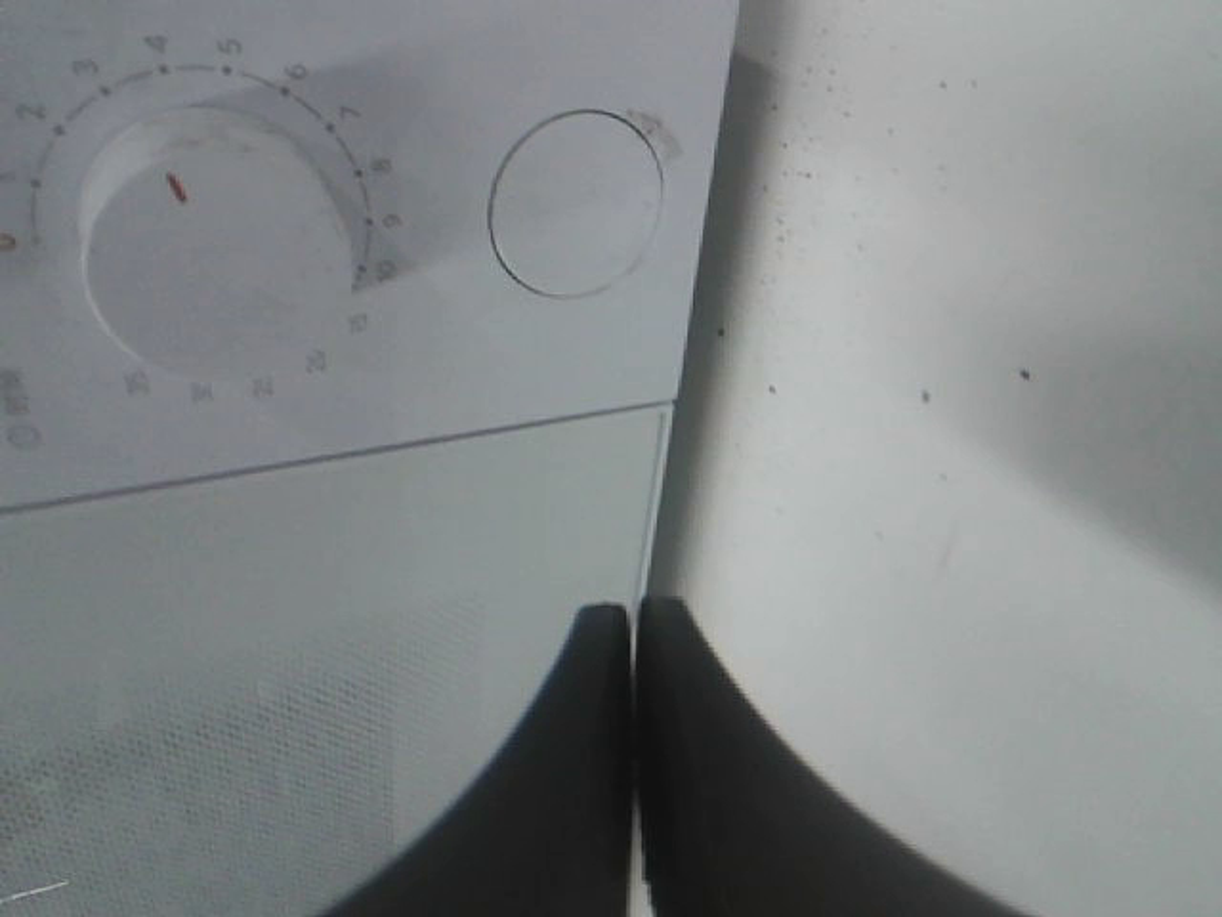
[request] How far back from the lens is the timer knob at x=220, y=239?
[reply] 134 mm
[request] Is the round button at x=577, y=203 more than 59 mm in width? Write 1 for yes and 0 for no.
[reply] 0
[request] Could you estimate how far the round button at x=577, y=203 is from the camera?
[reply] 171 mm
